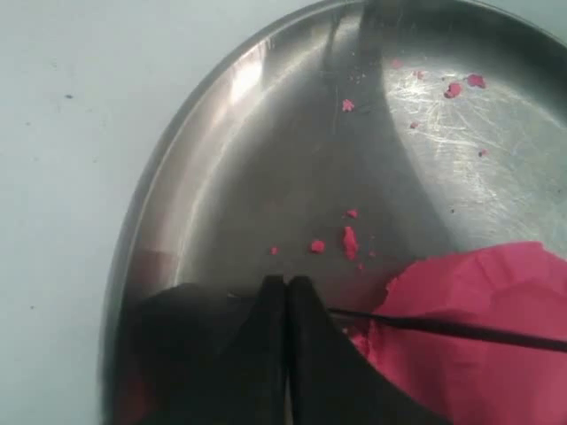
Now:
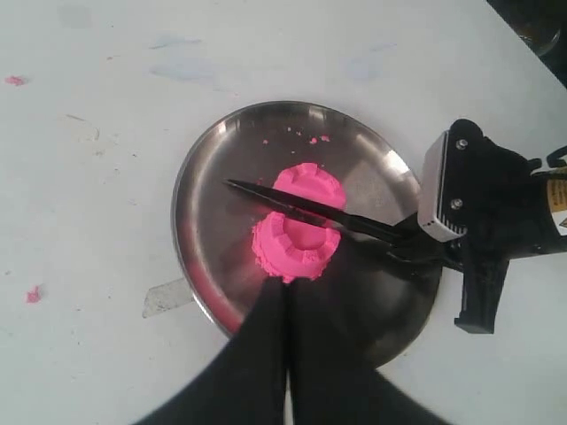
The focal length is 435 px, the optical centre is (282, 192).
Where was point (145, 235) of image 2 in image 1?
out of view
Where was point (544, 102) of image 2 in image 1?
out of view
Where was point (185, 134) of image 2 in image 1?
[131, 101]
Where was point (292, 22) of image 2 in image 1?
out of view
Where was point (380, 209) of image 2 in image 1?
out of view
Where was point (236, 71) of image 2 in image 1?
out of view
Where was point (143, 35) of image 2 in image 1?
out of view
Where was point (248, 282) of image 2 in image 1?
out of view
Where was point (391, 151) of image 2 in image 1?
out of view
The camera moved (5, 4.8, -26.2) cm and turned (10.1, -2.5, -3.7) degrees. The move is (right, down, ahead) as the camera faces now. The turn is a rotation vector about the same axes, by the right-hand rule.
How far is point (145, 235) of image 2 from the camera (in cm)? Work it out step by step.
Match in image 1: out of view, so can't triangulate
Depth by eye: about 35.4 cm
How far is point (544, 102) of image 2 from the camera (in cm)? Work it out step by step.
Match in image 1: out of view, so can't triangulate
Depth by eye: about 61.6 cm
